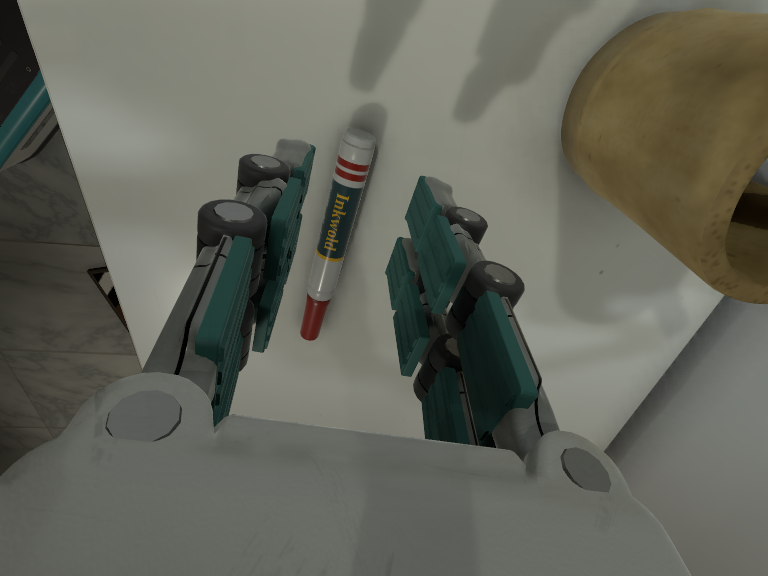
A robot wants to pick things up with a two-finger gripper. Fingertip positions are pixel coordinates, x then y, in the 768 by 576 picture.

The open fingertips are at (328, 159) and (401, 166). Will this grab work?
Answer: No

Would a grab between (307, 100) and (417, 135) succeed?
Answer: No

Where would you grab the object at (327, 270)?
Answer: [[298, 238], [362, 252]]

